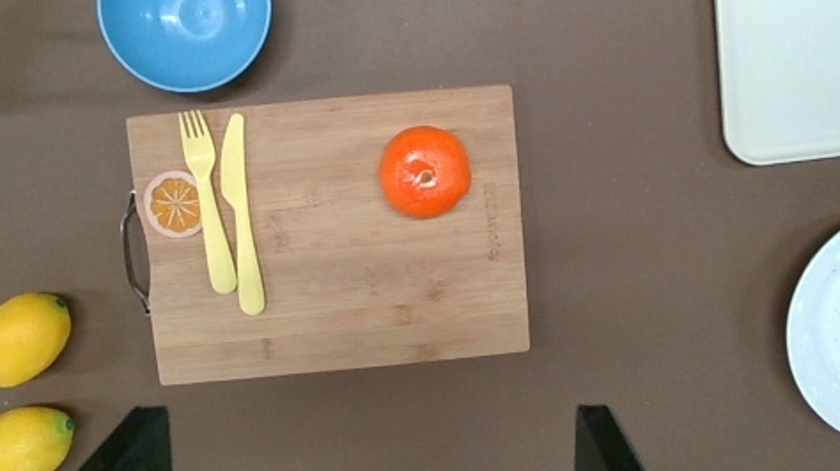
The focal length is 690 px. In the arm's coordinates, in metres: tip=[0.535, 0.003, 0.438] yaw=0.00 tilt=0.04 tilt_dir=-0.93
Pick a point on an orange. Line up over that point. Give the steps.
Orange: at (426, 172)
Going straight down, the gripper lands at: (393, 181)
Gap right in the image ≈ 0.025 m
Gap up in the image ≈ 0.006 m
Image right, in the arm's axes = (cos(yaw), sin(yaw)) = (cos(0.00), sin(0.00)) = (1.000, 0.000)
Image up, in the arm's axes = (-sin(yaw), cos(yaw)) = (0.000, 1.000)
Move = gap right · image right + gap up · image up = 0.025 · (1.000, 0.000) + 0.006 · (0.000, 1.000) = (0.025, 0.006) m
New position = tip + move = (0.535, 0.003) + (0.025, 0.006) = (0.560, 0.009) m
Distance to move = √(0.025² + 0.006²) = 0.026 m
Lined up to begin with (within 0.02 m)? 0.026 ≥ 0.02, so no
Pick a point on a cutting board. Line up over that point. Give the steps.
Cutting board: at (371, 285)
Going straight down, the gripper lands at: (393, 181)
Gap right in the image ≈ -0.023 m
Gap up in the image ≈ -0.100 m
Image right, in the arm's axes = (cos(yaw), sin(yaw)) = (cos(0.00), sin(0.00)) = (1.000, 0.000)
Image up, in the arm's axes = (-sin(yaw), cos(yaw)) = (0.000, 1.000)
Move = gap right · image right + gap up · image up = -0.023 · (1.000, 0.000) + (-0.100) · (0.000, 1.000) = (-0.023, -0.100) m
New position = tip + move = (0.535, 0.003) + (-0.023, -0.100) = (0.512, -0.097) m
Distance to move = √((-0.023)² + (-0.100)²) = 0.103 m
Lined up to begin with (within 0.02 m)? 0.103 ≥ 0.02, so no
